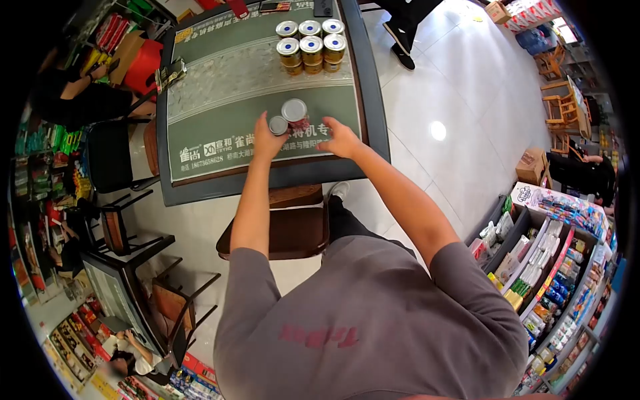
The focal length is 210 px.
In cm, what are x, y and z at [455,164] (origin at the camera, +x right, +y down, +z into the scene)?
(112.6, -34.5, 138.8)

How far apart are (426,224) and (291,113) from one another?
1.344 feet

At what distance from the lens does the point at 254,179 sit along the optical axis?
0.47 m

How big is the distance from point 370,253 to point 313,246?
191mm

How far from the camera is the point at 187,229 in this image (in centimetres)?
171.1

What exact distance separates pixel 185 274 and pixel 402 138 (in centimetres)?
230.8

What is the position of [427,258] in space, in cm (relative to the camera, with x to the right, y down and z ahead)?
(19.0, 9.1, 31.6)

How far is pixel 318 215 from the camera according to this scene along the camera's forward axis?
2.431 ft

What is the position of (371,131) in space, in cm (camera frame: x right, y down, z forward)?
(17.8, -25.4, 64.6)

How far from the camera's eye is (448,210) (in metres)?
1.46

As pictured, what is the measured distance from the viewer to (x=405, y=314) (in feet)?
0.81

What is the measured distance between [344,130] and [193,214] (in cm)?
180.4

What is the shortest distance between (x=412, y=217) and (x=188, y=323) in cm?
163.0

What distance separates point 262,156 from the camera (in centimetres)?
49.0

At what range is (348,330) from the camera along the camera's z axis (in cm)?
23.4

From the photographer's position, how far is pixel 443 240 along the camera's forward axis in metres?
0.29

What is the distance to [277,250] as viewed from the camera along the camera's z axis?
0.60 metres
